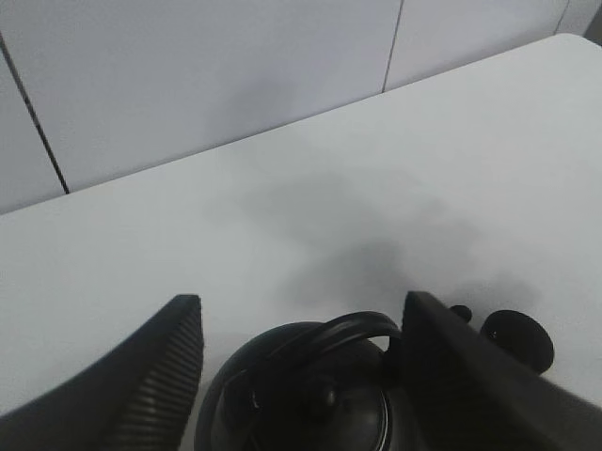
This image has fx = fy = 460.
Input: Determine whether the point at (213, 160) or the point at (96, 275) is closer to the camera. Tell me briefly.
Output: The point at (96, 275) is closer to the camera.
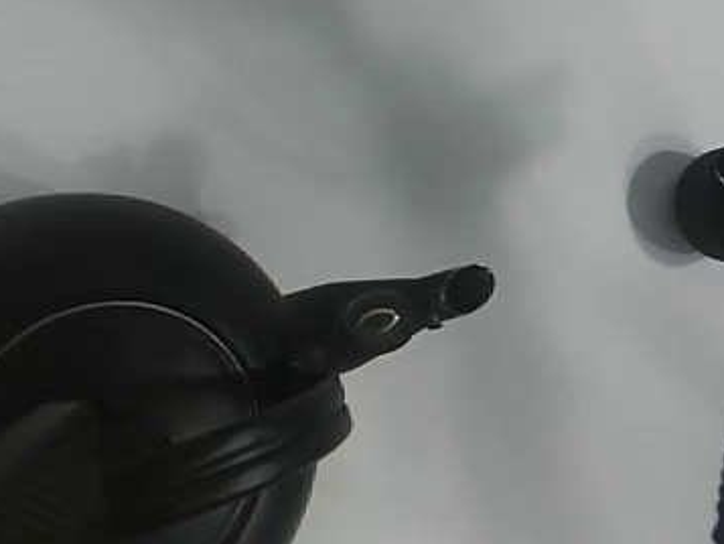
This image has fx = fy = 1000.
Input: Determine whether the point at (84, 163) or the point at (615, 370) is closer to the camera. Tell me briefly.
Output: The point at (84, 163) is closer to the camera.
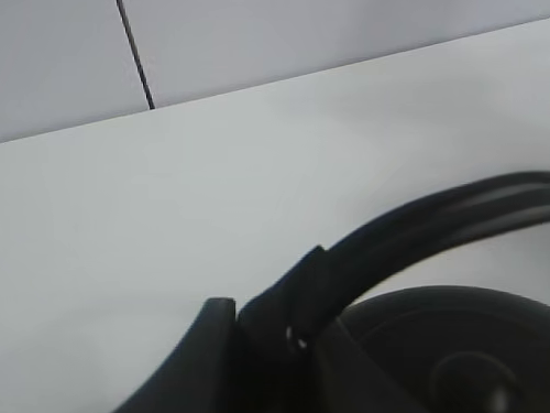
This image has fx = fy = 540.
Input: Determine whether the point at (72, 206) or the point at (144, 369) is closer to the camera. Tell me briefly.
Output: The point at (144, 369) is closer to the camera.
